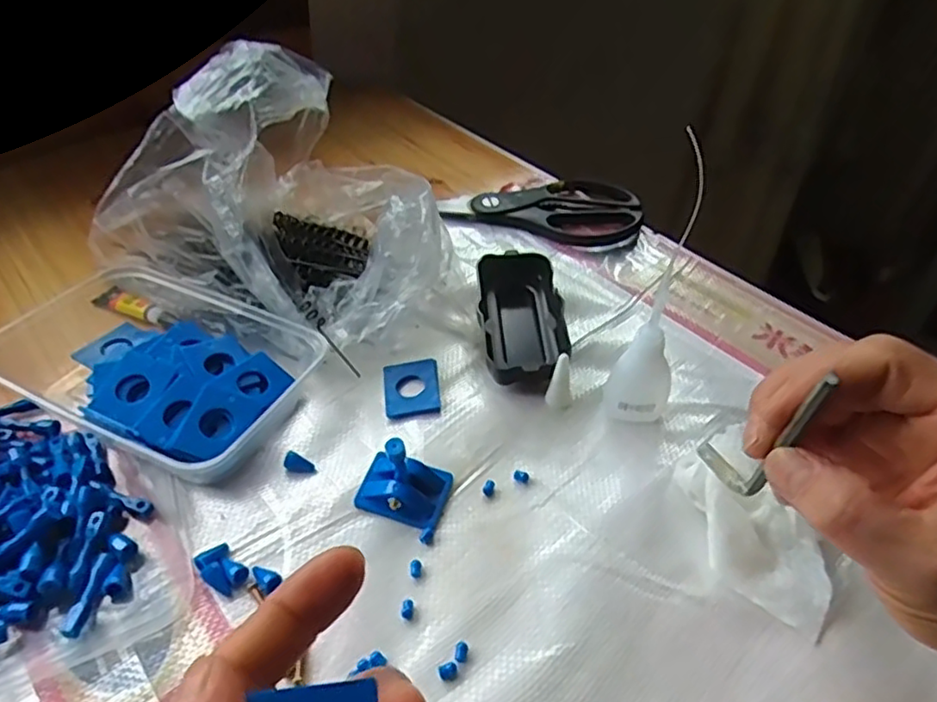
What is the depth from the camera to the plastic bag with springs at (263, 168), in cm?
42.5
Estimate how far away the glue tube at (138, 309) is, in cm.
44.1
